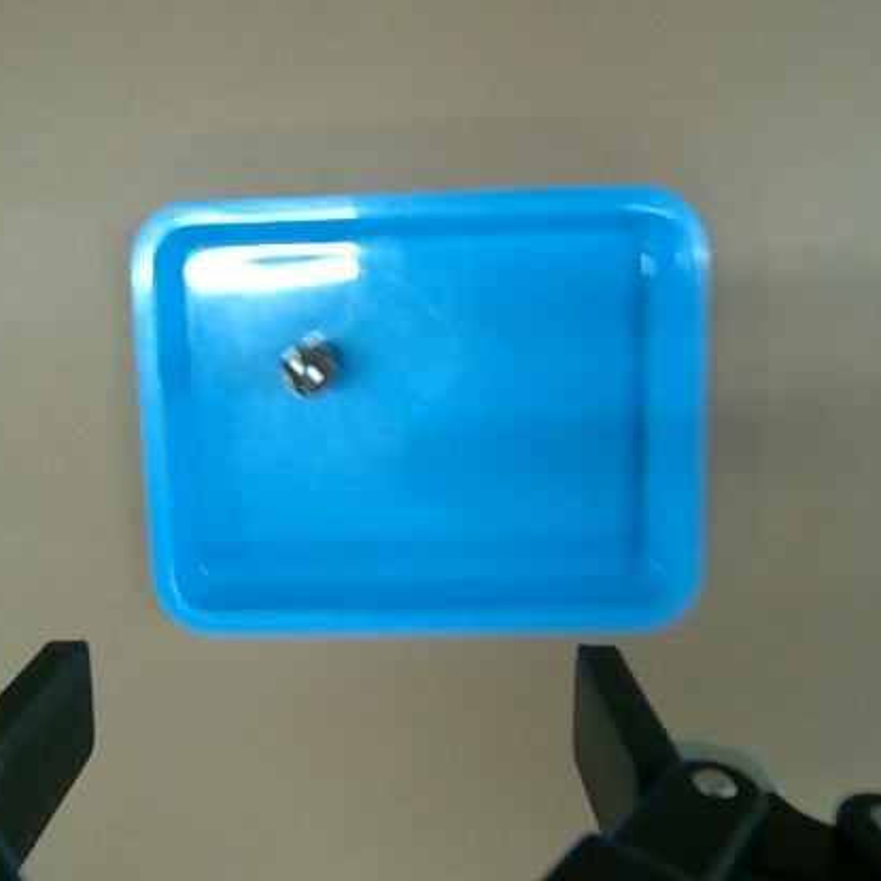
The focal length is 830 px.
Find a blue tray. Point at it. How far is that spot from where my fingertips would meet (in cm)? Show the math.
Where the fingertips would meet: pixel (332, 691), depth ≈ 16.4 cm
Blue tray: pixel (423, 404), depth ≈ 51.6 cm
Ahead = object depth − fingertip depth = 51.6 − 16.4 = 35.2 cm
Right of the fingertips ≈ 3.5 cm
Down from the fingertips ≈ -4.7 cm
Total distance = √(ahead² + right² + down²) = √(35.2² + 3.5² + (-4.7)²) = 35.7 cm
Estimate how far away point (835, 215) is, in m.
0.493
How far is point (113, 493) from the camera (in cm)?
53.2
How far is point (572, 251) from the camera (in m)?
0.500
